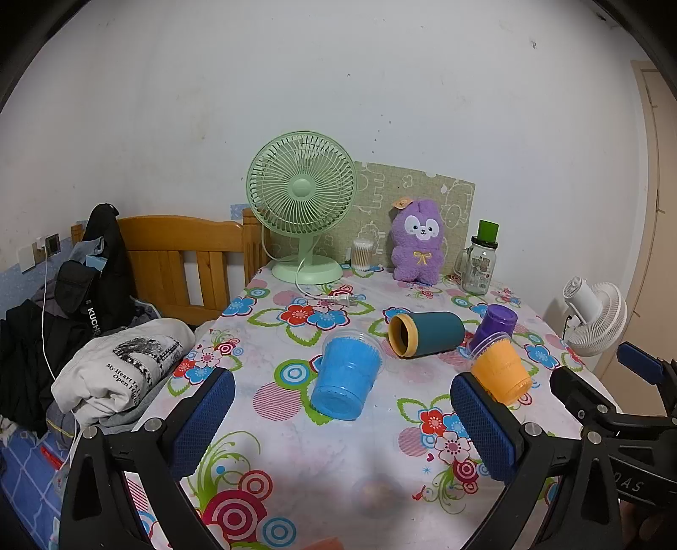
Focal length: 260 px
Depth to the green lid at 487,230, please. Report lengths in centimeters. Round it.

54 centimeters

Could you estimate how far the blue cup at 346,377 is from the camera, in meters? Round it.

0.24 meters

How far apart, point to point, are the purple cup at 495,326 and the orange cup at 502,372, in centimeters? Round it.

9 centimeters

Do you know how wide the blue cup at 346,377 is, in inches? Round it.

2 inches

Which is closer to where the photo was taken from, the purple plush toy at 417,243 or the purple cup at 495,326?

The purple cup

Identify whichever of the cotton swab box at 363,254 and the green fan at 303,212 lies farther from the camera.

The cotton swab box

